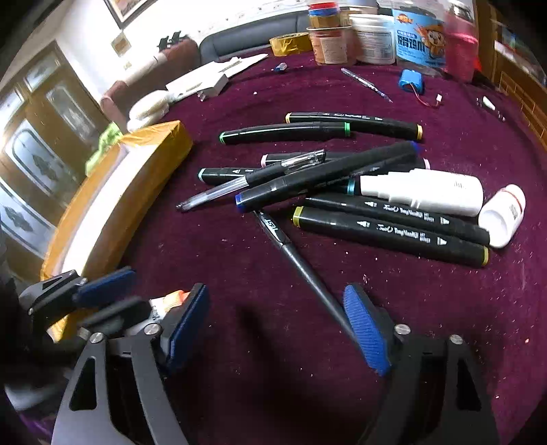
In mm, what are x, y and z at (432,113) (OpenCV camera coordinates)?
(193, -145, 173)

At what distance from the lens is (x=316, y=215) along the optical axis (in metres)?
0.135

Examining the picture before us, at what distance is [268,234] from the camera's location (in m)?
0.152

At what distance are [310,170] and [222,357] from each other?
14.0 cm

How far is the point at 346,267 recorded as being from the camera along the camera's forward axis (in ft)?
0.418

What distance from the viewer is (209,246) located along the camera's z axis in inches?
6.46

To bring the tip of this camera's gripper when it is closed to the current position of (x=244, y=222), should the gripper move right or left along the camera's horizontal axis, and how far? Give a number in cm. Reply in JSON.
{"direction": "left", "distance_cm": 2.5}

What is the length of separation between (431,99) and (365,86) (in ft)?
0.326

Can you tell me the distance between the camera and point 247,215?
169mm

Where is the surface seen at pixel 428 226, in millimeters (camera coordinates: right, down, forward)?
(98, -4, 107)

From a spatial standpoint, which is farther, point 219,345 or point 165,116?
point 165,116

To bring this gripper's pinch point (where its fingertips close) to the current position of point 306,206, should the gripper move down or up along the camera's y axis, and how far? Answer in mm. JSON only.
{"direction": "up", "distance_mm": 54}

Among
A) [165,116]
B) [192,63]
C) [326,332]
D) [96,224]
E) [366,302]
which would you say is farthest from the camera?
[192,63]

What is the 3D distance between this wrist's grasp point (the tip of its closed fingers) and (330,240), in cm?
4.8

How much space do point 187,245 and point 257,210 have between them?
6.9 centimetres

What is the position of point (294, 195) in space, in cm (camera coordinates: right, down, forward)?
(1.3, -2.5, 14.3)

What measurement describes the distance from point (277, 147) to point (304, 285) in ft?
0.467

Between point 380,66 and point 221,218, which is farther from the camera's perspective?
point 380,66

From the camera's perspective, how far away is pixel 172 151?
0.724ft

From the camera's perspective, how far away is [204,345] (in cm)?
12.5

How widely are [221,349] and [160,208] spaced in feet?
0.532

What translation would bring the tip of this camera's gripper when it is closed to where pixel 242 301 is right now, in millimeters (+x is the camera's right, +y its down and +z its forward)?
(-23, 10, 6)

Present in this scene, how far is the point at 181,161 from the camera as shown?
236mm

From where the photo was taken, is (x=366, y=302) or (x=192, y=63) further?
(x=192, y=63)

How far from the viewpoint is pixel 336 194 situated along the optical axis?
138 millimetres

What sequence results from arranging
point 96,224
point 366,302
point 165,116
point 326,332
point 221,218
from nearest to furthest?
point 366,302 → point 326,332 → point 221,218 → point 96,224 → point 165,116

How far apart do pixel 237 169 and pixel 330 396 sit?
0.183 m
